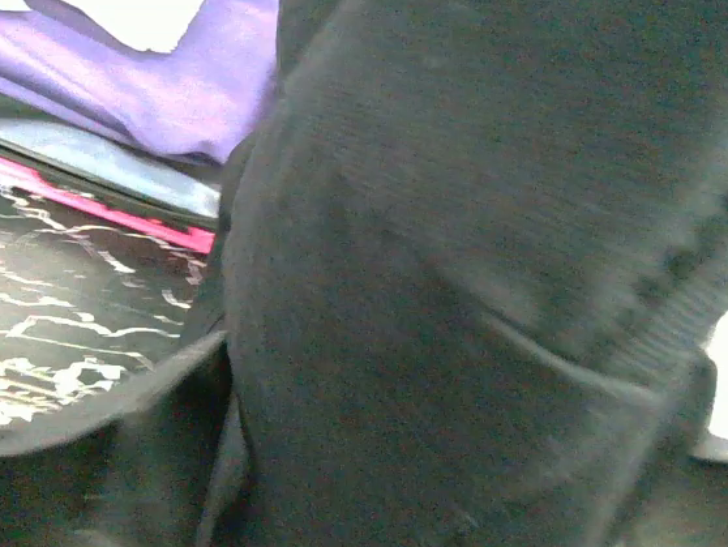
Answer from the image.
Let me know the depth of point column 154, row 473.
0.092m.
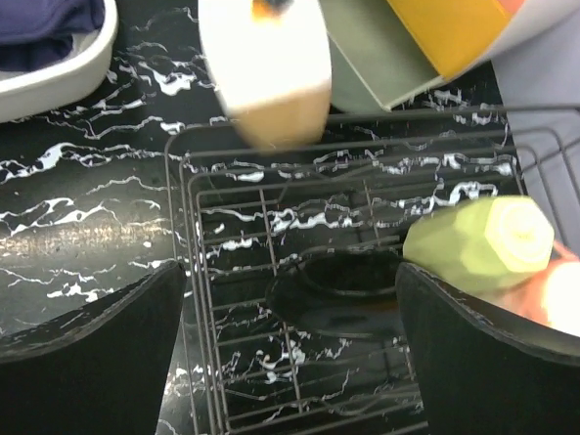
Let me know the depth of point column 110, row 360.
0.090m.
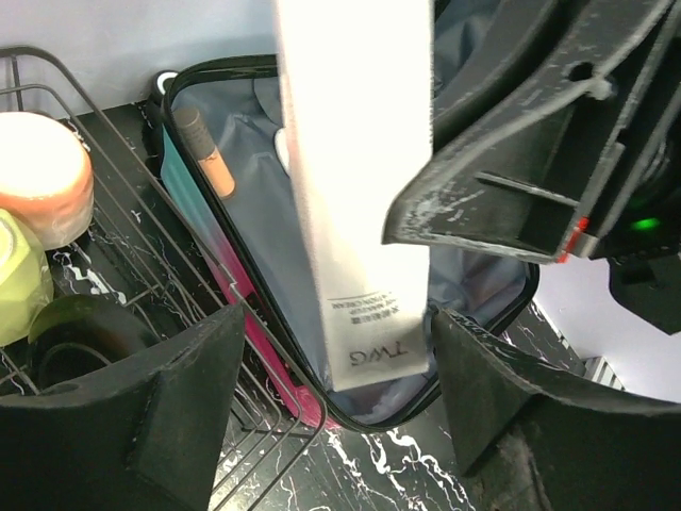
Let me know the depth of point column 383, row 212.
0.120m.
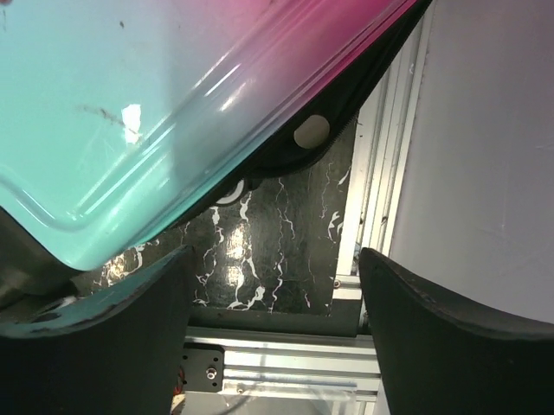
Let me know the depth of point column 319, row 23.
0.131m.
